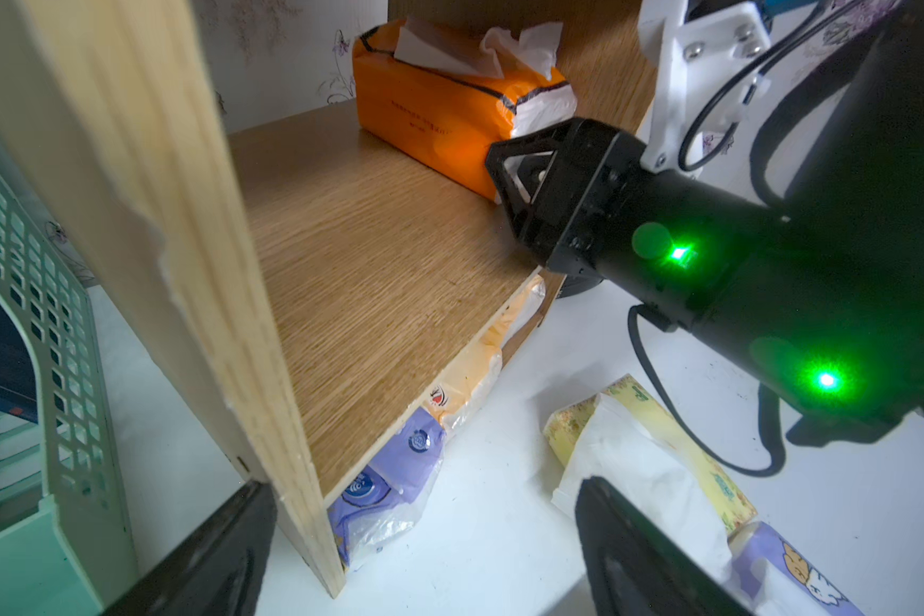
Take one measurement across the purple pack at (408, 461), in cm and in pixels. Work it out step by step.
Physical size ≈ 5.3 cm
Edges: (389, 484), (441, 426)
Apparent size = √((441 − 389)² + (484 − 426)²) = 78 px
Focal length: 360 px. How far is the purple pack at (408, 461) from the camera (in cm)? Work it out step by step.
Distance from the camera = focal length × physical size / apparent size = 360 × 5.3 / 78 = 24.5 cm
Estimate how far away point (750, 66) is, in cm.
14.4
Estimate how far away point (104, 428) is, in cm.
28.8
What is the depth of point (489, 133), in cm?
25.0
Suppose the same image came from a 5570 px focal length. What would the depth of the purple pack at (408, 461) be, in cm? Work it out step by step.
Distance from the camera = focal length × physical size / apparent size = 5570 × 5.3 / 78 = 378.5 cm
